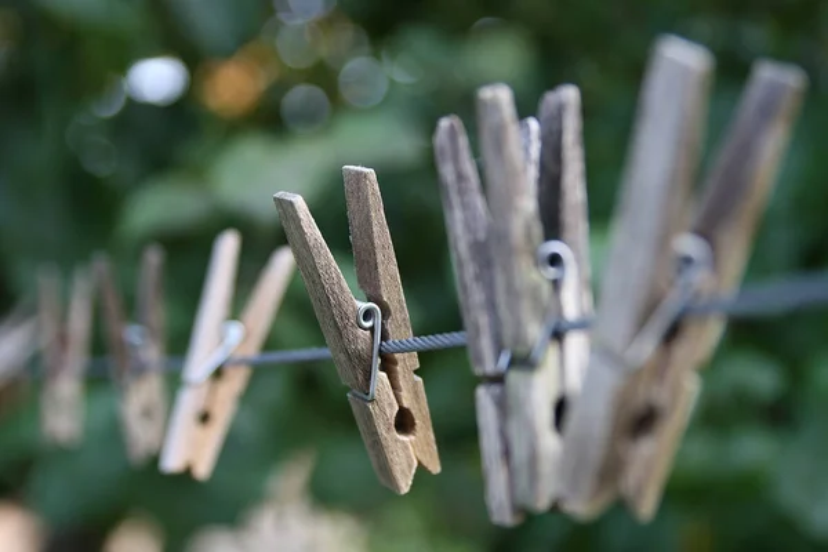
I'm curious how long the clothespin clamping the wire located at x=669, y=273 is. Give it in centimetres. Number only.
Answer: 7.0
In this picture, how far from the camera is the clothespin clamping the wire located at x=669, y=273, in centimetres? Number only.
Answer: 21.6
